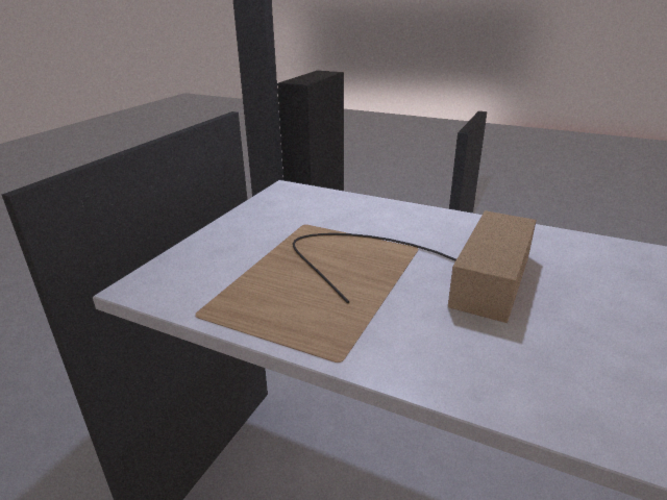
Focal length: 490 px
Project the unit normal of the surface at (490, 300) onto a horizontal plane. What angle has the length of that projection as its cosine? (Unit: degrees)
0 degrees
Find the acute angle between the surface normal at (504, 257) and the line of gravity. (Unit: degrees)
0 degrees
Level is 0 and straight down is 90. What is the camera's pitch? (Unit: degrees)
29 degrees
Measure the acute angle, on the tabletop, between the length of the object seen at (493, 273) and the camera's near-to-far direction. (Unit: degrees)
27 degrees
